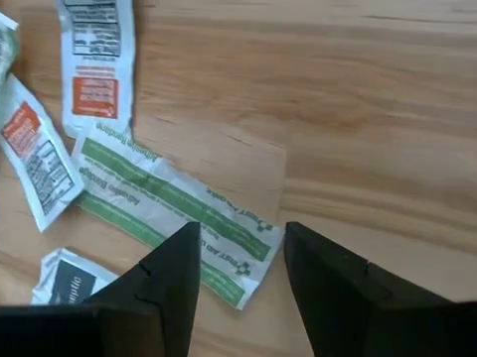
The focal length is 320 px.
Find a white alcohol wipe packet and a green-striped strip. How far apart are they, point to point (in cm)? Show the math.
White alcohol wipe packet: pixel (96, 20), depth: about 10.8 cm
Green-striped strip: pixel (154, 184), depth: about 10.9 cm
Difference in the image plane: about 5.9 cm
Depth difference = 10.9 - 10.8 = 0.1 cm
Straight-line distance = sqrt(difference in the image plane^2 + depth difference^2) = sqrt(5.9^2 + 0.1^2) = 5.9 cm
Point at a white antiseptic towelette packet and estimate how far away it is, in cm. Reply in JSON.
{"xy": [75, 278], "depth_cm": 12.2}
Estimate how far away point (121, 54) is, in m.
0.107
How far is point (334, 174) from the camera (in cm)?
9.3
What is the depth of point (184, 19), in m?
0.101
